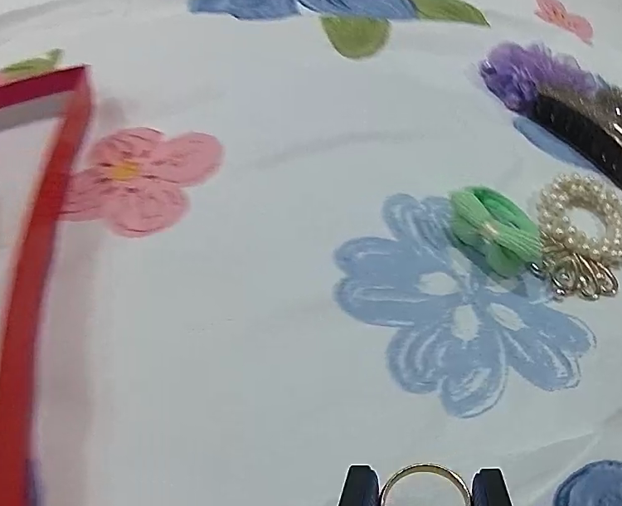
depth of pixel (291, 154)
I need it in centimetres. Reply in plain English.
Depth: 24.9 cm.
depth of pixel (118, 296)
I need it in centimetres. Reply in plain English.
Depth: 18.7 cm.
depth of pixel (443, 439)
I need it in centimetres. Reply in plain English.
Depth: 15.8 cm.
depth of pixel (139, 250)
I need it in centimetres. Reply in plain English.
Depth: 20.4 cm.
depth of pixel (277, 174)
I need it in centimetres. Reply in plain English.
Depth: 23.9 cm.
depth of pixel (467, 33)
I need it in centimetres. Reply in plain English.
Depth: 38.5 cm.
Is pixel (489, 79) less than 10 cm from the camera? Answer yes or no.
no
